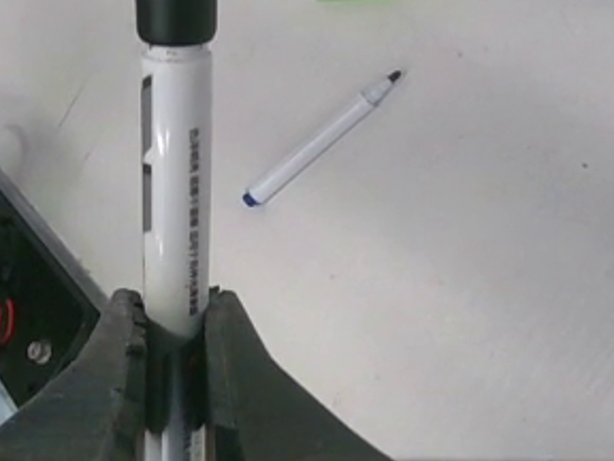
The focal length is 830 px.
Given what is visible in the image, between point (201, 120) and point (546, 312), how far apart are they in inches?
7.97

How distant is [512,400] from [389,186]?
0.097m

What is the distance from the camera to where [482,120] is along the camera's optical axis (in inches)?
12.77

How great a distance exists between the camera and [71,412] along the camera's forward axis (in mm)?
88

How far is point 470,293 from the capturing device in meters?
0.308

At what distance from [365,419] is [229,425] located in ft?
0.775

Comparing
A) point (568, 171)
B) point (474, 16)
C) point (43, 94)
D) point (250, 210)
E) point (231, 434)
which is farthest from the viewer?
point (43, 94)

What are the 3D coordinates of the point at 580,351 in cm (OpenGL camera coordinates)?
(8.6, -3.8, -28.1)

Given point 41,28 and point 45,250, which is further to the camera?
point 41,28

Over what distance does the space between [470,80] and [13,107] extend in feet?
1.064

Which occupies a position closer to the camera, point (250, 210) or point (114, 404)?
point (114, 404)

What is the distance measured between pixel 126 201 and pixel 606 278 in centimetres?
24.5

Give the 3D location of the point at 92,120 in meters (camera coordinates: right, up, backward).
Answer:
(-0.125, 0.064, -0.472)

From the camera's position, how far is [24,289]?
1.489 feet

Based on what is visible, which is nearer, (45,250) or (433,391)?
(433,391)

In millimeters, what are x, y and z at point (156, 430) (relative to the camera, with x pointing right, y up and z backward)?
(-26, -34, -139)

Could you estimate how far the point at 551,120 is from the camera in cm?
30.9

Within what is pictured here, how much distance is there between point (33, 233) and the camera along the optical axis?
1.533ft

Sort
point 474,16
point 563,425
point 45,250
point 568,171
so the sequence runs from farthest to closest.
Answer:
point 45,250 > point 474,16 > point 568,171 > point 563,425

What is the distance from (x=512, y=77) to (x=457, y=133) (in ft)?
0.093

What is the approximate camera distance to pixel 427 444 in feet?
0.988

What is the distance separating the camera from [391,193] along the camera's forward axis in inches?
13.36

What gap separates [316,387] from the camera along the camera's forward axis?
0.334m
